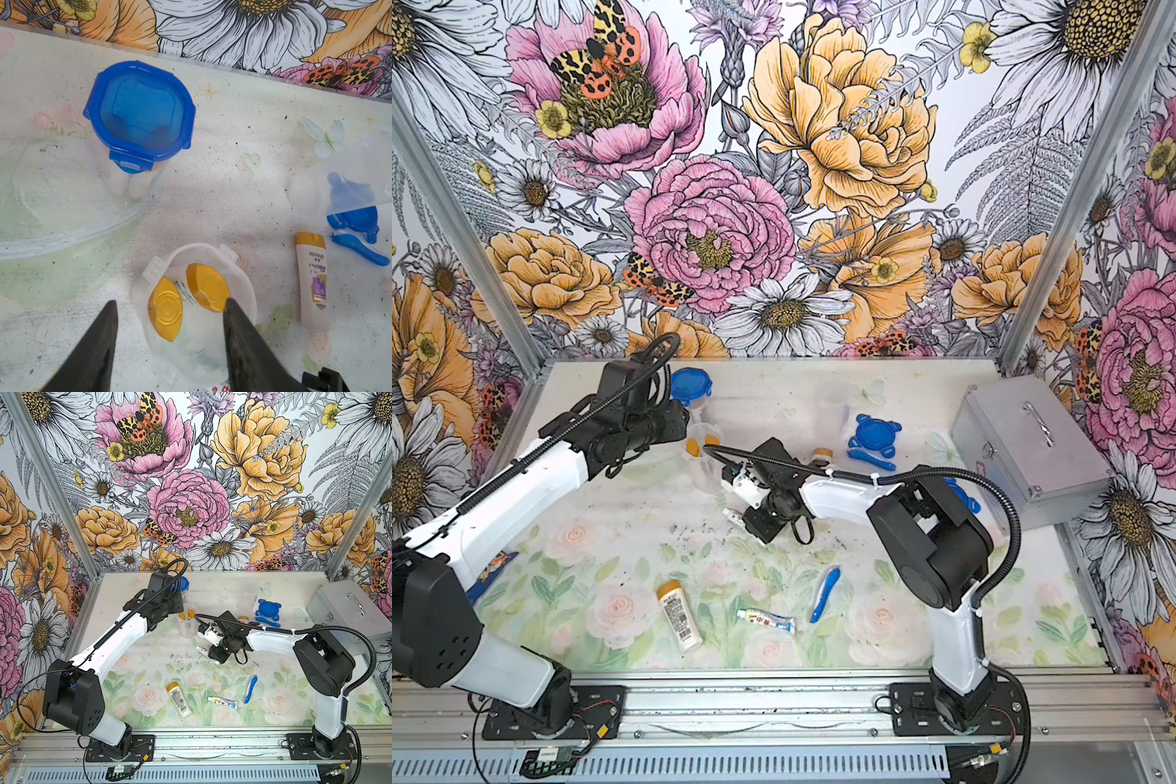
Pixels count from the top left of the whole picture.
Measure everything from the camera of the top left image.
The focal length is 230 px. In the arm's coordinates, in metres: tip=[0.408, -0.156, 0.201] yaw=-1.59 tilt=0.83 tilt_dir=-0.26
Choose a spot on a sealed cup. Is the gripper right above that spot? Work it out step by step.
Sealed cup: pixel (140, 110)
Spot straight below the gripper: (149, 295)
Gap right in the image ~ -0.012 m
Gap up in the image ~ 0.129 m
Image right, in the arm's axes = (cos(yaw), sin(yaw)) = (cos(-1.59), sin(-1.59)) = (-0.019, -1.000)
Image up, in the arm's axes = (-sin(yaw), cos(yaw)) = (1.000, -0.019)
Move = gap right * image right + gap up * image up = -0.012 * (-0.019, -1.000) + 0.129 * (1.000, -0.019) = (0.129, 0.010) m
New position = tip + move = (0.408, -0.156) + (0.129, 0.010) = (0.537, -0.146) m
Length of the move = sqrt(0.129**2 + 0.010**2) = 0.129 m
Lined up (within 0.02 m)? 0.129 >= 0.02, so no
